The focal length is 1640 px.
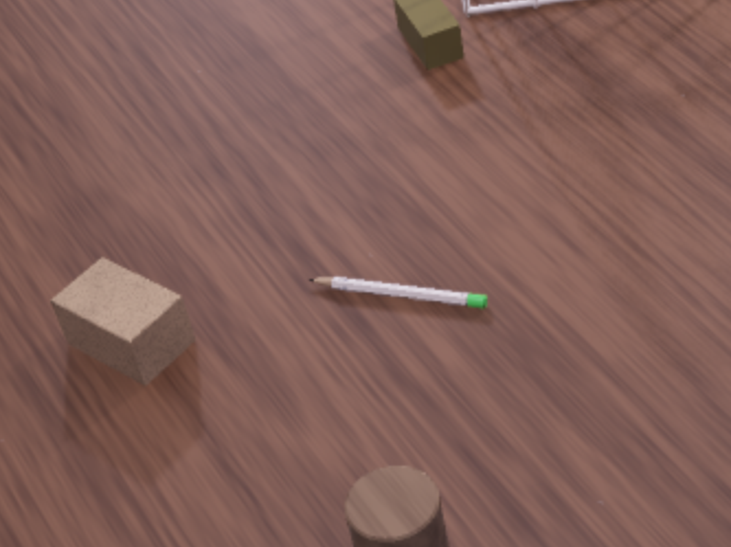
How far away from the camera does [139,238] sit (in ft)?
3.462

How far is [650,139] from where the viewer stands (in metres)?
1.051

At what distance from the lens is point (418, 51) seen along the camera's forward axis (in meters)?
1.147

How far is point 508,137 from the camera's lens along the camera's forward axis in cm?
107.4

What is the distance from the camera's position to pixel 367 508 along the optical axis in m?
0.760

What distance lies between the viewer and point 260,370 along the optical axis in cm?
95.4

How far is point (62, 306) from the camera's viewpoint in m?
0.963

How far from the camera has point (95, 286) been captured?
3.185 feet
